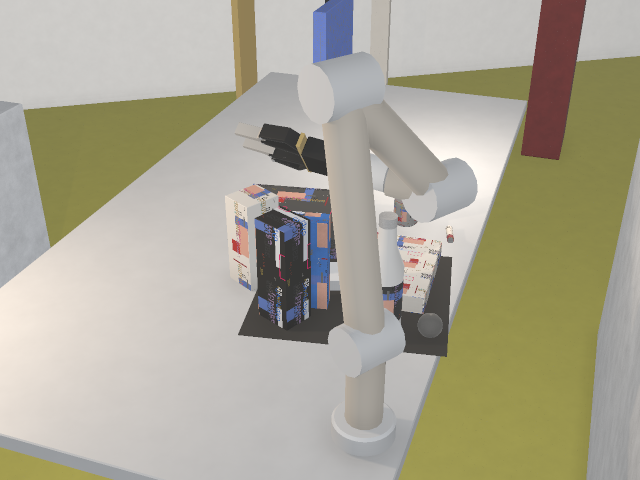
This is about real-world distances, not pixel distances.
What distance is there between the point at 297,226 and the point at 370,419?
0.350 meters

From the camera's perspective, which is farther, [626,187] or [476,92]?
[476,92]

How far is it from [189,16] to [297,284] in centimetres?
344.6

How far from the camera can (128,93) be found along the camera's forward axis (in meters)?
4.597

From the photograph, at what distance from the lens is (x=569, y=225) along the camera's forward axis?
10.928 ft

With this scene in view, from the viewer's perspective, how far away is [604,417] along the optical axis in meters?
1.918

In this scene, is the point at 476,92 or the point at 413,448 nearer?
the point at 413,448

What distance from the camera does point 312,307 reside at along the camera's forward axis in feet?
4.758

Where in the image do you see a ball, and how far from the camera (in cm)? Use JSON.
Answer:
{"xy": [430, 325], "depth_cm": 134.9}

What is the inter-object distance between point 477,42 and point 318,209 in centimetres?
371.8

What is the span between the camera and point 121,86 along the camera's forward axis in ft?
14.983

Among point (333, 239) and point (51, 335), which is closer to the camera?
point (51, 335)

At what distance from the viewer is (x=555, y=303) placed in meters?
2.839

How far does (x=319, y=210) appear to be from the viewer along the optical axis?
1.604 meters

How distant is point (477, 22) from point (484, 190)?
3.353 m

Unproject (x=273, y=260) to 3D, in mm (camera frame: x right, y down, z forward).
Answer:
(-78, 34, 1342)

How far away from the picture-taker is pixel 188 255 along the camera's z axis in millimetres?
1612

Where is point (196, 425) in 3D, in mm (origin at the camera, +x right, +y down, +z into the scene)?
(-184, 276, 1190)
